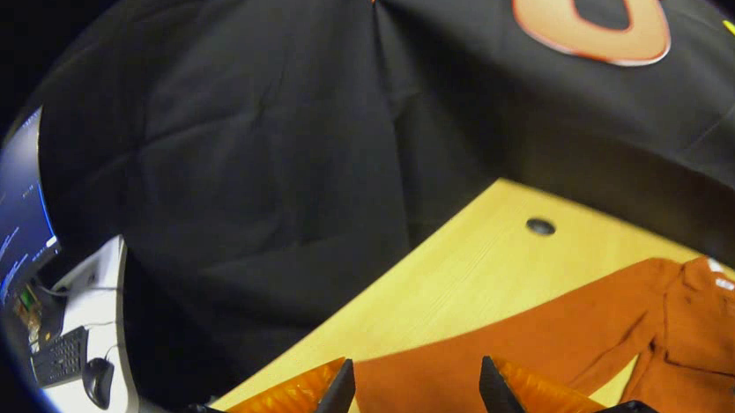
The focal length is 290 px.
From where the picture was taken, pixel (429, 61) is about 51.7 cm away.
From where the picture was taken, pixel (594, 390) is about 13.3 cm away.
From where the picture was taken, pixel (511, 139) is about 49.3 cm away.
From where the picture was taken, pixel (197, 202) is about 48.4 cm away.
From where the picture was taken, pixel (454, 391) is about 17.6 cm away.
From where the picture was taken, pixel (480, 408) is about 15.5 cm away.
